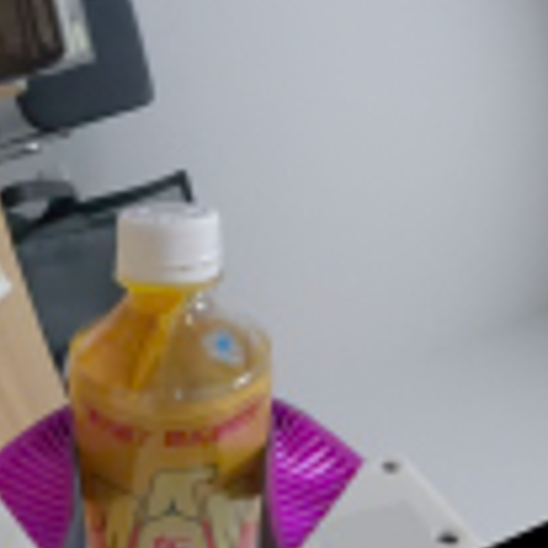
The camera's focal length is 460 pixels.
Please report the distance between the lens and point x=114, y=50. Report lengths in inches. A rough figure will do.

About 43 inches from the camera.

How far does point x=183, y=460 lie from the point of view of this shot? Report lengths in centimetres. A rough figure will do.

Somewhere near 10 centimetres.

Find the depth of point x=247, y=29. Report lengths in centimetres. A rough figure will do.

Roughly 136 centimetres.

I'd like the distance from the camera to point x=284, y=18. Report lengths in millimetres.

About 1357 millimetres from the camera.

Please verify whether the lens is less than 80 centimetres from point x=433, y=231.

no

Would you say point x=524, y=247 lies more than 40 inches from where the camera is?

yes

